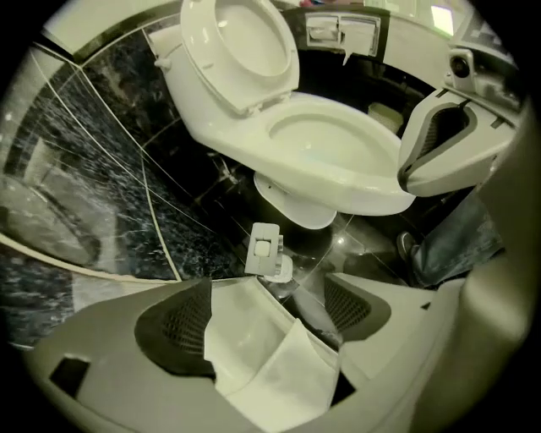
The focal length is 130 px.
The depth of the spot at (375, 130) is 260 mm.
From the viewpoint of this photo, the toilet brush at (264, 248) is 171 mm away.
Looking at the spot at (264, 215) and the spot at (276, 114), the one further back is the spot at (264, 215).
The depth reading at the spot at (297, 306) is 457 mm.
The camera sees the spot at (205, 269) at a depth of 212 mm.
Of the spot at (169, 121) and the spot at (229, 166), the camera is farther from the spot at (229, 166).
